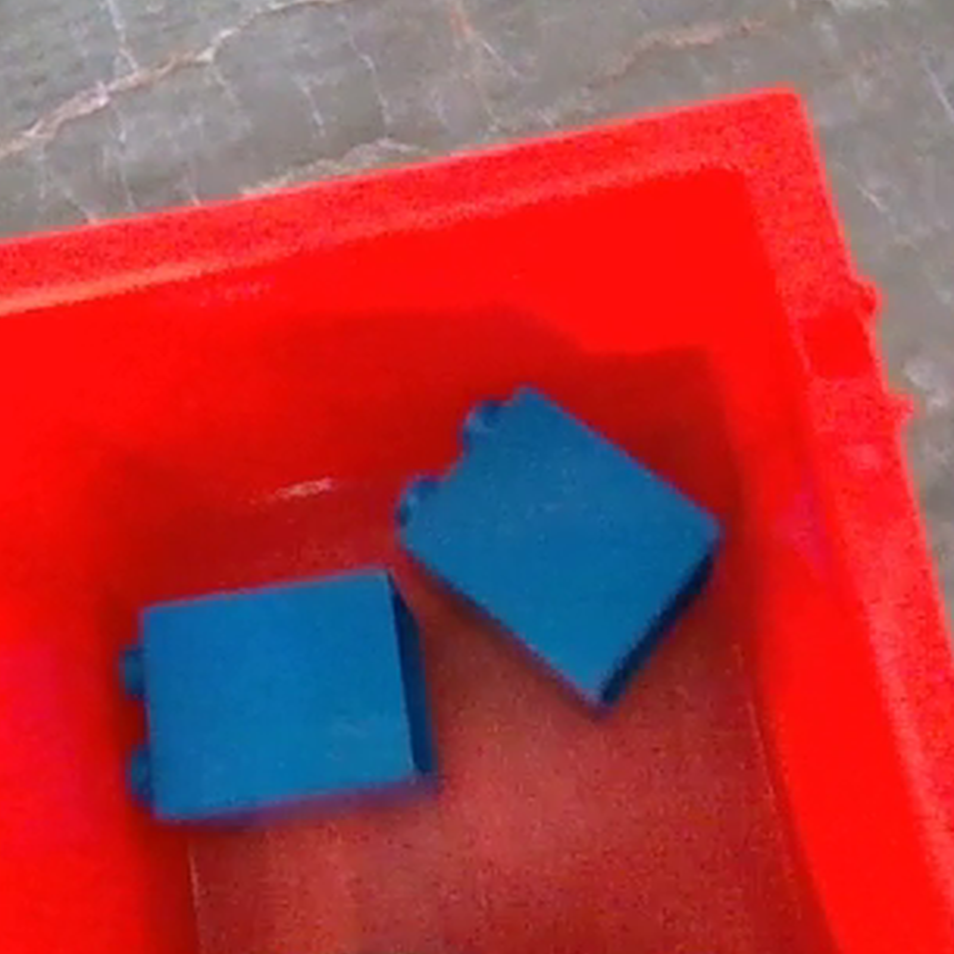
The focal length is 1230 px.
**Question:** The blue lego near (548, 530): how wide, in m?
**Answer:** ~0.040m.

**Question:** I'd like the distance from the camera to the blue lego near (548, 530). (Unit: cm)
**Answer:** ~18.1cm.

